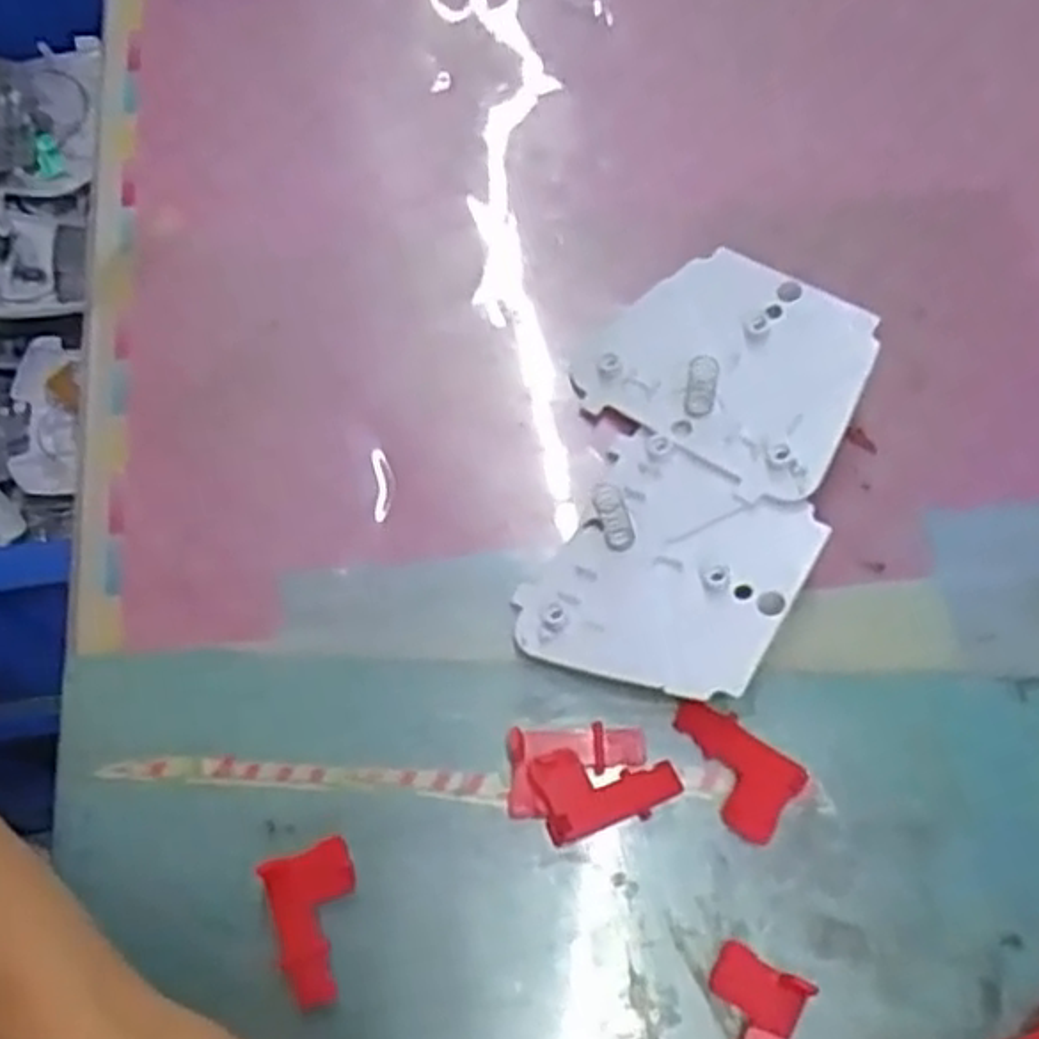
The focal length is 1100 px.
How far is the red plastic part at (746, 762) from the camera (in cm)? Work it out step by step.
Edge pixels: (675, 711), (796, 798)
Actual size ≈ 4.0 cm
Apparent size = √((796 - 675)² + (798 - 711)²) = 149 px
Distance = focal length × actual size / apparent size = 1100 × 4.0 / 149 = 29.5 cm
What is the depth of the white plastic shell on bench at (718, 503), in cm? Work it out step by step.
Edge pixels: (753, 260), (639, 686)
Actual size ≈ 12.7 cm
Apparent size = √((753 - 639)² + (686 - 260)²) = 441 px
Distance = focal length × actual size / apparent size = 1100 × 12.7 / 441 = 31.7 cm
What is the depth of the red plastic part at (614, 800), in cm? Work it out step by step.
Edge pixels: (542, 809), (670, 762)
Actual size ≈ 3.6 cm
Apparent size = √((670 - 542)² + (809 - 762)²) = 136 px
Distance = focal length × actual size / apparent size = 1100 × 3.6 / 136 = 29.1 cm
